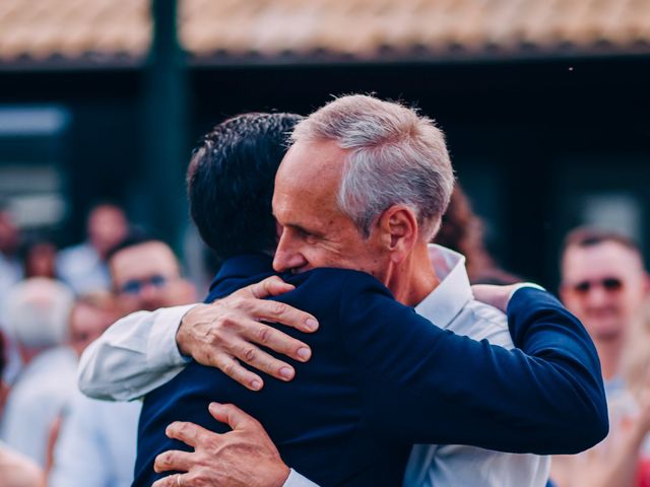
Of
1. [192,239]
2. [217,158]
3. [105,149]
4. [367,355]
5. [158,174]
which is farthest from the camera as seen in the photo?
[105,149]

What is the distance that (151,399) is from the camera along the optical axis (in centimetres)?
429

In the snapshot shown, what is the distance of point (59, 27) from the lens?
744 inches

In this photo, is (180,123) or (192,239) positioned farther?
(192,239)

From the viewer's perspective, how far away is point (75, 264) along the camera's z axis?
676 inches

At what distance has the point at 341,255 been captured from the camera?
3962 millimetres

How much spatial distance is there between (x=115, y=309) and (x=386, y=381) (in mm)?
4919

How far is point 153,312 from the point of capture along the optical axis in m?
4.64

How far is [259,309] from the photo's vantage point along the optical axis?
392 cm

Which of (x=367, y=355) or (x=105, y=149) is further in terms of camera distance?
(x=105, y=149)

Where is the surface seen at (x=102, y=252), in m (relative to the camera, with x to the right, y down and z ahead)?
(-1.81, 0.07, 16.40)

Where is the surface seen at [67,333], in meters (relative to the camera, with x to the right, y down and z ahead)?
(-1.28, 0.45, 10.01)

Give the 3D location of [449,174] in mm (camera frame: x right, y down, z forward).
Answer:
(251, -140, 4080)

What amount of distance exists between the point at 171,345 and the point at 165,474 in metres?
0.31

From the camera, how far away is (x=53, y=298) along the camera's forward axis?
33.7ft

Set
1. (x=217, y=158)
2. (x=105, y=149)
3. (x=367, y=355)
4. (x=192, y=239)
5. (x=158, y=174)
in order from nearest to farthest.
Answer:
1. (x=367, y=355)
2. (x=217, y=158)
3. (x=158, y=174)
4. (x=192, y=239)
5. (x=105, y=149)

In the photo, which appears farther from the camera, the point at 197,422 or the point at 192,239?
the point at 192,239

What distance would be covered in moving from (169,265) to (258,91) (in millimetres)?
10480

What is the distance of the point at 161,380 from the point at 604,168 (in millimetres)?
15817

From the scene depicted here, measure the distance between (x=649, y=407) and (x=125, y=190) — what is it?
1518 centimetres

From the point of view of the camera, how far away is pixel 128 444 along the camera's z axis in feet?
23.6

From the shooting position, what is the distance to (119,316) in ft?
27.5

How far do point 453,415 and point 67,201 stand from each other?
57.8ft
